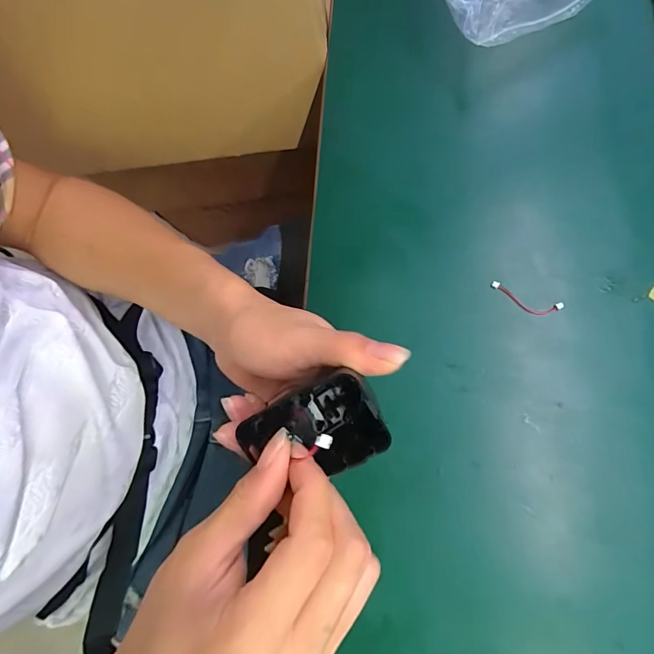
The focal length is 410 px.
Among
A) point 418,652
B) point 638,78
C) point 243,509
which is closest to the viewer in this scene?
point 243,509

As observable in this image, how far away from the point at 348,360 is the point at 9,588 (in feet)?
0.944

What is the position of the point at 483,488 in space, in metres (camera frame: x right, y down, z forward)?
(0.104, 0.102, 0.272)

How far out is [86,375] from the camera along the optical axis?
0.337 metres

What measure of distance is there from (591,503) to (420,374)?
134mm

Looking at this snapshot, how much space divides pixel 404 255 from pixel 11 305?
288 mm

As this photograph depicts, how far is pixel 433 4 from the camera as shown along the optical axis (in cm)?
33.5

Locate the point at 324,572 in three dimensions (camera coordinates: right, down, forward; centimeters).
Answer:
(0.1, 9.2, 17.5)

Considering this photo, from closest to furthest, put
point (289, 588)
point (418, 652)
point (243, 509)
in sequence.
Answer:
point (289, 588) < point (243, 509) < point (418, 652)

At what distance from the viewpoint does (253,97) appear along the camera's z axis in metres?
0.377

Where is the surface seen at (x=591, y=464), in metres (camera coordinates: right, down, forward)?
(0.176, 0.088, 0.265)

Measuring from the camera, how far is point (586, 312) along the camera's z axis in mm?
277

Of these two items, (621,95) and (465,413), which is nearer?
(465,413)

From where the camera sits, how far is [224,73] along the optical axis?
362 mm

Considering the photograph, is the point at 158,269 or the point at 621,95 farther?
the point at 621,95

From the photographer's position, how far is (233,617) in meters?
0.167

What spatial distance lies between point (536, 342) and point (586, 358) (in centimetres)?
3.5

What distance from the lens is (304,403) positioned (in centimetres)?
22.9

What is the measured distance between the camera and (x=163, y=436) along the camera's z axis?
0.390 m

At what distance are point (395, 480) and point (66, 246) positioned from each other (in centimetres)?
28.7

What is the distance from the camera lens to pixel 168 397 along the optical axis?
39.7 cm

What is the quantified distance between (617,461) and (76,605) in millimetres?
442

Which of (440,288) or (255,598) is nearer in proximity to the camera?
(255,598)
